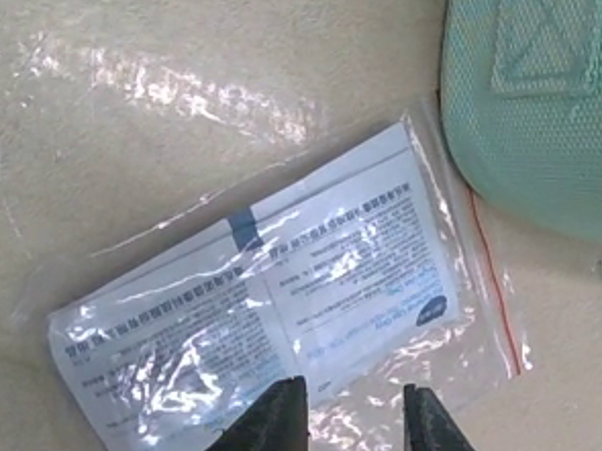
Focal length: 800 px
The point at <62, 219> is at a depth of 7.1 inches.
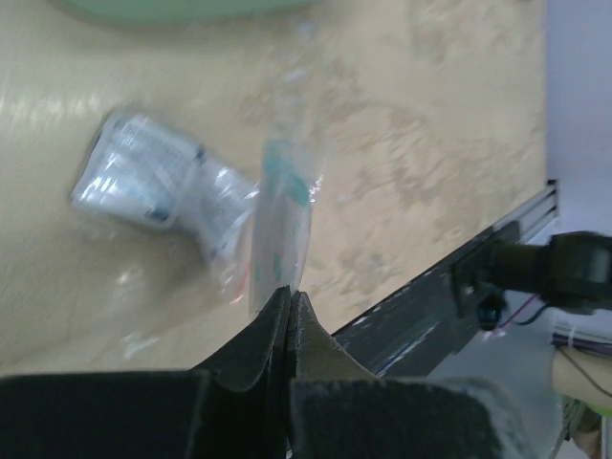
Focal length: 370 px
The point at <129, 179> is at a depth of 7.4 inches.
